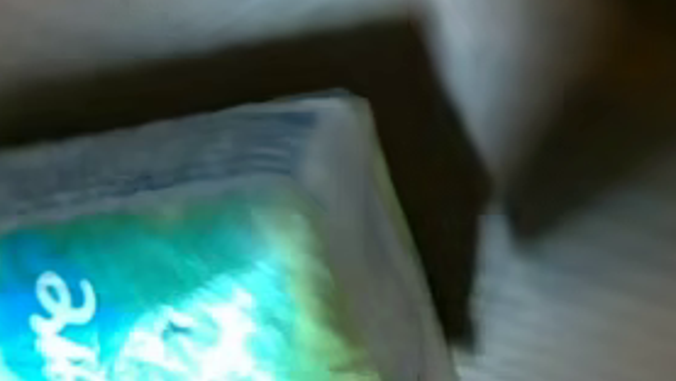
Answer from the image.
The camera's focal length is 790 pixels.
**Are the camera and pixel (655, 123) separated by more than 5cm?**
yep

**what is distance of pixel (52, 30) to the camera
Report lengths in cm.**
10.6cm

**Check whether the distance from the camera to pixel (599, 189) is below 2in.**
nope

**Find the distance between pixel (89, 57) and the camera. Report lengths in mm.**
107mm

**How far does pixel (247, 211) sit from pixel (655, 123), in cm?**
4.8cm

